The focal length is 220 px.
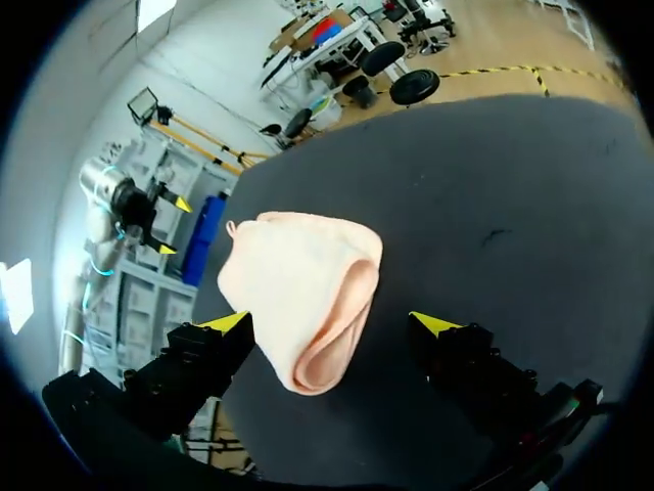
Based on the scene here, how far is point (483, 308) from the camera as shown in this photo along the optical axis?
0.132 metres

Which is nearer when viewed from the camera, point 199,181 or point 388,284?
point 388,284

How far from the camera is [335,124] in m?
1.869

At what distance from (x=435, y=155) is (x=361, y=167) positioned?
0.116 m

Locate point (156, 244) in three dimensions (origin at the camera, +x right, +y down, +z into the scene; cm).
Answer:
(-37.2, 0.3, 34.6)

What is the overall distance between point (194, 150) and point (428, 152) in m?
2.250

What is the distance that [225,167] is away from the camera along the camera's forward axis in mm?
1945

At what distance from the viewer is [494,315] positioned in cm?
12.4

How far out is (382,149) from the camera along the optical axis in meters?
0.279

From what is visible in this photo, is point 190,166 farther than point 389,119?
Yes

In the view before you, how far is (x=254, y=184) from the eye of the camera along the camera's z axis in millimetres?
674

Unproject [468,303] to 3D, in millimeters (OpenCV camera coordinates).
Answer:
(110, 48, 144)

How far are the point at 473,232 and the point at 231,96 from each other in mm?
2726

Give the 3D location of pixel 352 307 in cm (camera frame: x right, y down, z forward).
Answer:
(2.0, 6.3, 20.6)

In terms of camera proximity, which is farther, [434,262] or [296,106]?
[296,106]

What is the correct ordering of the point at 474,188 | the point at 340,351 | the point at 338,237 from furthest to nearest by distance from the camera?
the point at 338,237 → the point at 340,351 → the point at 474,188

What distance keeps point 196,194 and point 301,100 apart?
1675 millimetres

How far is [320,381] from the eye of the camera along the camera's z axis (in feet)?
0.631

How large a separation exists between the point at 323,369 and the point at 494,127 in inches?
12.75

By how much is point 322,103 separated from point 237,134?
999 mm

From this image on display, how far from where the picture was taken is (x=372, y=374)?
18.0cm

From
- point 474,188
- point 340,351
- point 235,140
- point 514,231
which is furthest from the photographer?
point 235,140

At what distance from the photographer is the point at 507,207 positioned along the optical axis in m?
0.139
